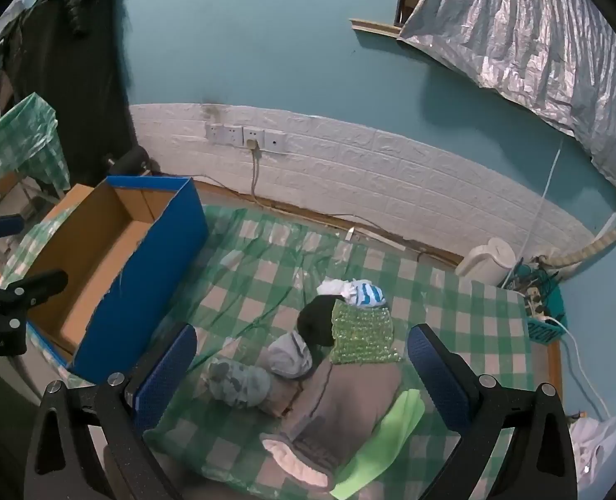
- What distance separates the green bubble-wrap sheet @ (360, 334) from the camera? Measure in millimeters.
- about 299 mm
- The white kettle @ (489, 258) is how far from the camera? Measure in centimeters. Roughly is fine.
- about 62 cm
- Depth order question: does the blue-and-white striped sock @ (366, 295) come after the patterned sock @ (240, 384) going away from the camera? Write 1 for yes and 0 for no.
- 1
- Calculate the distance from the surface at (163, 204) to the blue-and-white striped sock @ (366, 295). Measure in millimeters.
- about 358 mm
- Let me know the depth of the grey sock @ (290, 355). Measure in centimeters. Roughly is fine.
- about 27 cm
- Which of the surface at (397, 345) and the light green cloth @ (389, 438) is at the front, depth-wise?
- the light green cloth @ (389, 438)
